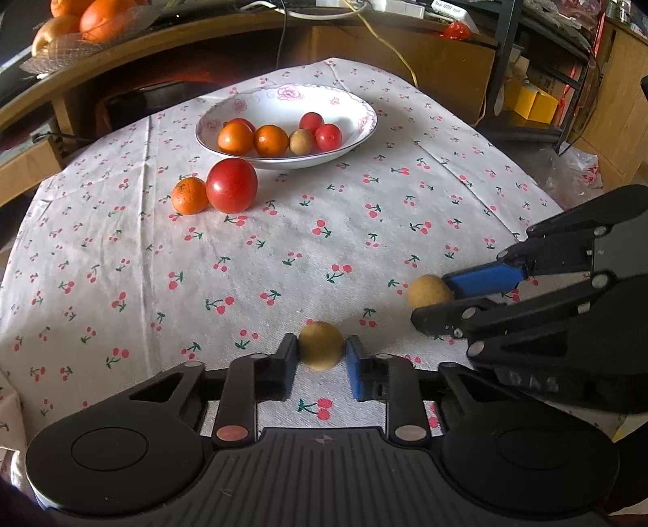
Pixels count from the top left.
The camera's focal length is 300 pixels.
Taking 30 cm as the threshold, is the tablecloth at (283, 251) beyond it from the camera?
no

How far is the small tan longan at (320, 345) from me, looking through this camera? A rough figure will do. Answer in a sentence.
The small tan longan at (320, 345) has a depth from the camera of 15 cm.

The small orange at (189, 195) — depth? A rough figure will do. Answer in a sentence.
The estimated depth of the small orange at (189, 195) from the camera is 21 cm.

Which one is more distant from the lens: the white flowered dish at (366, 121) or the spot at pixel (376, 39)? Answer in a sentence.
As for the white flowered dish at (366, 121) and the spot at pixel (376, 39), the farther away is the spot at pixel (376, 39).

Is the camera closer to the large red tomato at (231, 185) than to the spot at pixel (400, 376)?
no

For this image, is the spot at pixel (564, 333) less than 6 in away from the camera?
yes

